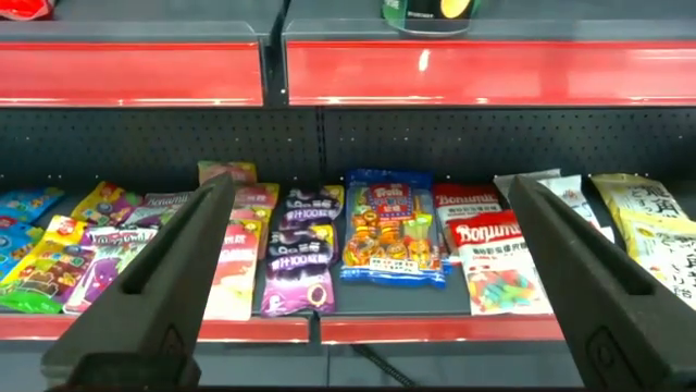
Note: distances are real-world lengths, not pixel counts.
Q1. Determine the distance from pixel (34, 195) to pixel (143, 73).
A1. roughly 63.2 cm

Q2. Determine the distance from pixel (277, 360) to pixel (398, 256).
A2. roughly 47.7 cm

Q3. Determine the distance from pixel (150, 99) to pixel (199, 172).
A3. roughly 48.3 cm

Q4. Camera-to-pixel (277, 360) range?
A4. roughly 85.4 cm

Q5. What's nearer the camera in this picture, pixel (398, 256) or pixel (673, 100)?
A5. pixel (673, 100)

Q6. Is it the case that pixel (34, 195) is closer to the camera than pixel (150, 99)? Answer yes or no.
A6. no

